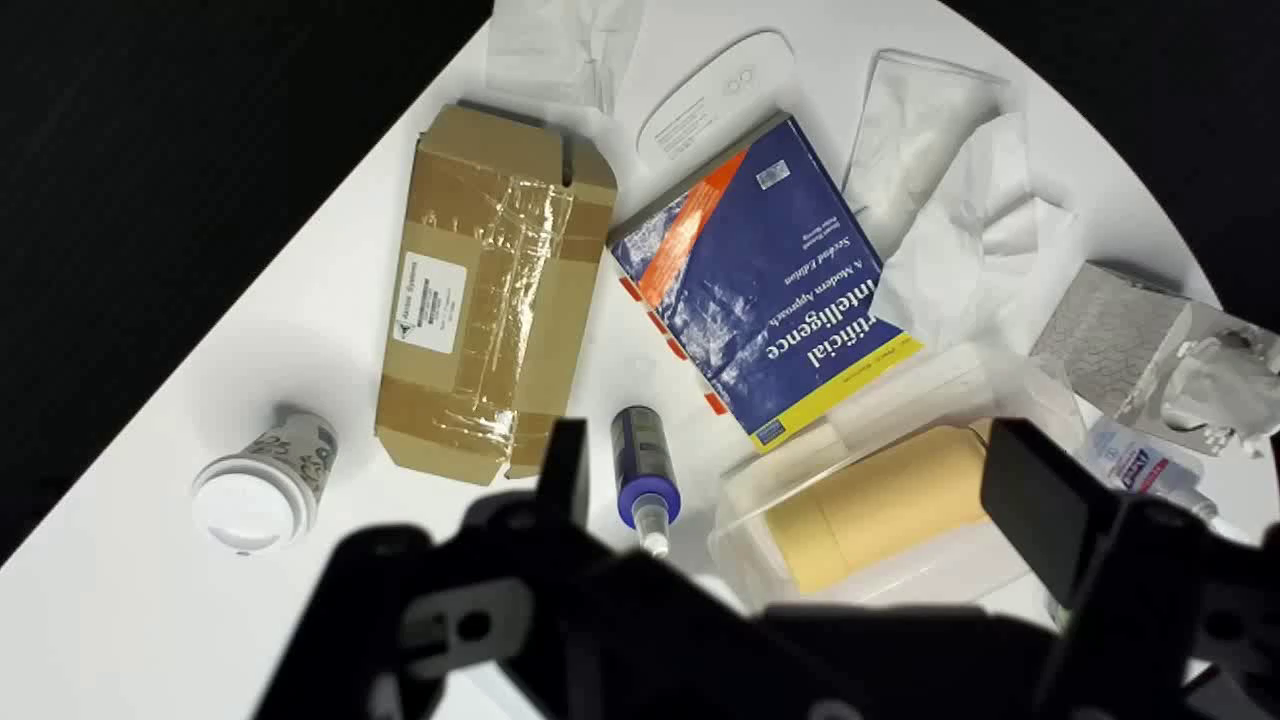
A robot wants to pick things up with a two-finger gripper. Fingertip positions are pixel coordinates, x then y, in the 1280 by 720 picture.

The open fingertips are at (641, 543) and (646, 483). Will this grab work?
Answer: Yes

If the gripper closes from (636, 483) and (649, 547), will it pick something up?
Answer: Yes

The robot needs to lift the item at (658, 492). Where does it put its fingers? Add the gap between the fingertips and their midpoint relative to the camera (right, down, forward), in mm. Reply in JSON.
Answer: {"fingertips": [[608, 499], [695, 520]], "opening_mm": 69, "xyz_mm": [5, 110, 551]}

